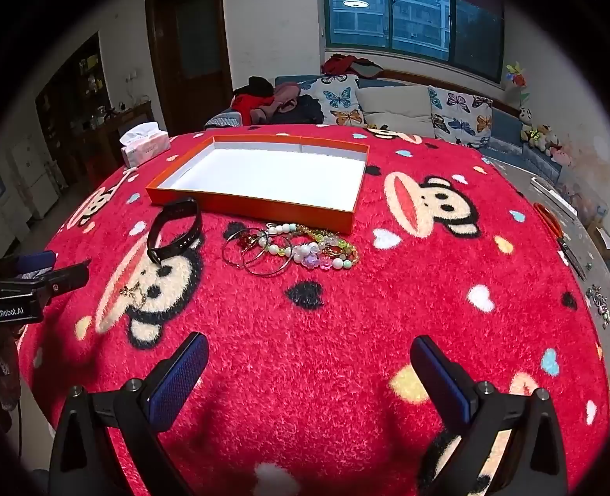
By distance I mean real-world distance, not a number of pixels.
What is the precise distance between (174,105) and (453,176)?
278.3cm

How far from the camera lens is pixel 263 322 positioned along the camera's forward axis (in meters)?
0.180

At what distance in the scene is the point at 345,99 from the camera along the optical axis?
5.045 feet

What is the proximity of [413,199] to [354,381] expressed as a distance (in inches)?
9.81

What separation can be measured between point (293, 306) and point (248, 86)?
5.785 feet

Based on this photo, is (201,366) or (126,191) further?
(126,191)

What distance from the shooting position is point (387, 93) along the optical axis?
1.465m

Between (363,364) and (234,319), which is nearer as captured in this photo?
(363,364)

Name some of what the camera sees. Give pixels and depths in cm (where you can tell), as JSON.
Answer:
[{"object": "pink tissue box", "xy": [145, 145], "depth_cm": 45.3}, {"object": "black wristband", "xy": [172, 233], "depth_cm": 26.5}, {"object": "orange tray", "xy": [244, 203], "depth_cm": 26.6}, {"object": "gold chain", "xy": [133, 294]}]

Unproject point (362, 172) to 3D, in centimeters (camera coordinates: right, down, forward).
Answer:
(8.7, -11.6, 34.7)

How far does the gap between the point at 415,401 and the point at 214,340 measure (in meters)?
0.156

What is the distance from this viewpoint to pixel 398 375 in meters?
0.142

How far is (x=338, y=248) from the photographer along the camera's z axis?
0.780 feet

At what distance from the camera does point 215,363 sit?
0.154 metres

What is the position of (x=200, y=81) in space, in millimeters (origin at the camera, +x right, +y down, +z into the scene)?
(-1086, -1760, 1886)

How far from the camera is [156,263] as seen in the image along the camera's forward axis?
230 millimetres

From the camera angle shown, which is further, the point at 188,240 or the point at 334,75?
the point at 334,75

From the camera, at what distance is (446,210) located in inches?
10.93
